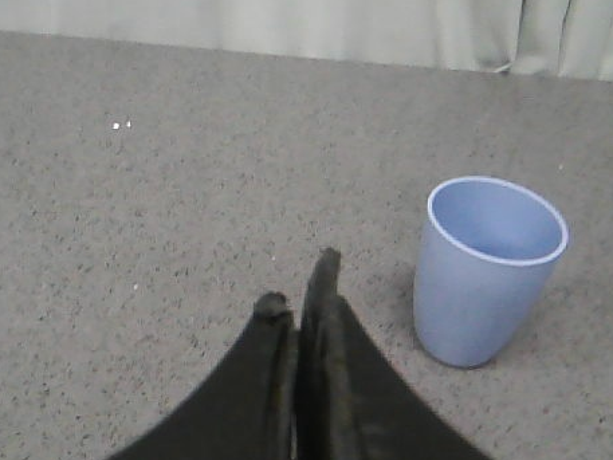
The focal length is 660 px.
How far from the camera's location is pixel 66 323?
41.7 cm

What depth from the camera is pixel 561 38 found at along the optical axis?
0.746 metres

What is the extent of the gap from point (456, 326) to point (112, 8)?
20.48 inches

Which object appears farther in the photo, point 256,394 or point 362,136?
point 362,136

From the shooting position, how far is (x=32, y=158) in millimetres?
543

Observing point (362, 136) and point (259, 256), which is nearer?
point (259, 256)

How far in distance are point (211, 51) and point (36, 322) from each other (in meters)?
0.411

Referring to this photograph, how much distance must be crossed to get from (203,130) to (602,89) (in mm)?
474

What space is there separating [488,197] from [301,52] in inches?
15.78

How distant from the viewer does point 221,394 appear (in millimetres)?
82

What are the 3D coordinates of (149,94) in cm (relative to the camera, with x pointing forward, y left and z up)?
(64.2, 15.4, 13.3)

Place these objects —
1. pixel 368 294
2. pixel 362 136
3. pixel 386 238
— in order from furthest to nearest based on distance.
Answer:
pixel 362 136
pixel 386 238
pixel 368 294

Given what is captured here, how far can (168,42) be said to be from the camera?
728 mm

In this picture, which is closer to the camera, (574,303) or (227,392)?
(227,392)

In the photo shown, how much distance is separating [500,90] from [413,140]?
0.560ft

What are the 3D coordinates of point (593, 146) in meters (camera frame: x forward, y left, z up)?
(0.656, -0.287, 0.083)

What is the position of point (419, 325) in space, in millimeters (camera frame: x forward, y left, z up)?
(421, -71, -60)

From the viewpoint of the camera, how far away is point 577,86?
0.760m

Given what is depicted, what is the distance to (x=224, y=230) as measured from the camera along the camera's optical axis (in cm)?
50.0

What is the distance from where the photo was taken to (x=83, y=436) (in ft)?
1.186

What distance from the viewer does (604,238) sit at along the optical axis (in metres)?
0.542

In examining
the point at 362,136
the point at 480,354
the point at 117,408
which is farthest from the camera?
the point at 362,136

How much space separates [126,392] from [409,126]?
387mm
